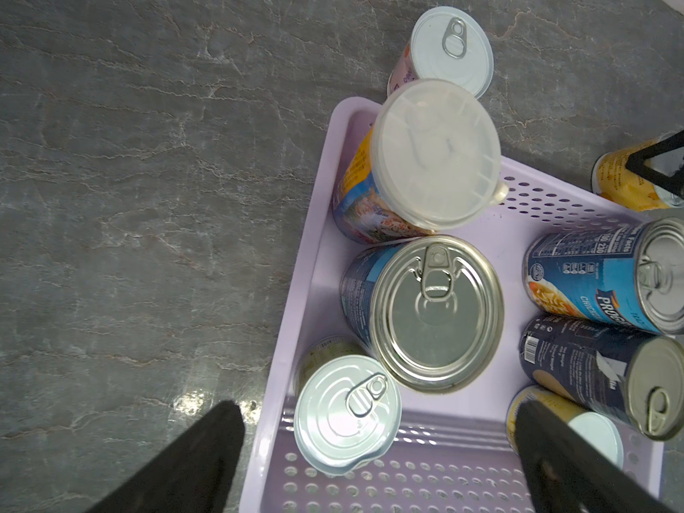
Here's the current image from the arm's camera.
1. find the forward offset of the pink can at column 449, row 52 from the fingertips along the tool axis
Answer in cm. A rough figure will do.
Still 21 cm.
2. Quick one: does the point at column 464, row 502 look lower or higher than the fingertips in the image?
In the image, the point at column 464, row 502 appears lower than the fingertips.
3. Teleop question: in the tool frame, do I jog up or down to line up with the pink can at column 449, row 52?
To aim directly at the pink can at column 449, row 52, the end effector must shift, in its own frame, up.
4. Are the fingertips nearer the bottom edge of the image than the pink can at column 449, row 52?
Yes.
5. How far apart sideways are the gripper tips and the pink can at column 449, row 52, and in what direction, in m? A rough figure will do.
For the pink can at column 449, row 52: 0.06 m to the right.
